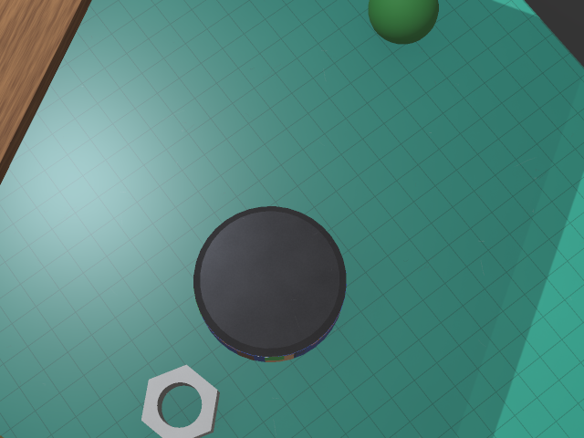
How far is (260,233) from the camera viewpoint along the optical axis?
549 millimetres

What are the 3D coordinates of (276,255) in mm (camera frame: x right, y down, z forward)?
(-9, 20, 545)

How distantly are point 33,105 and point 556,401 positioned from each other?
35.4cm

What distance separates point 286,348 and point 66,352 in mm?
132

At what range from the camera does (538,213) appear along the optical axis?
58.9 cm

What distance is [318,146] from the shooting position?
0.599 metres

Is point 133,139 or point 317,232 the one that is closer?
point 317,232

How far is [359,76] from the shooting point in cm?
61.0

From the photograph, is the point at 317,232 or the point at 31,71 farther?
the point at 31,71

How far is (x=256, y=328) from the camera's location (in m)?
0.535

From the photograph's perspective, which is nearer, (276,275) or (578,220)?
(276,275)

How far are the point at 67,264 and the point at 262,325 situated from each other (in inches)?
5.02

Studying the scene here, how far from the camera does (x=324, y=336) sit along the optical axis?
1.798ft

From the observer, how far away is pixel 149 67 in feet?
2.005

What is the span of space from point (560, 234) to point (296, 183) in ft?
0.526

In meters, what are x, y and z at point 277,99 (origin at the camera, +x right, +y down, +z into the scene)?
(-0.009, -0.073, 0.606)

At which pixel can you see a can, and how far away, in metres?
(270, 284), 0.541 metres

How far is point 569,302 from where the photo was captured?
0.575 metres
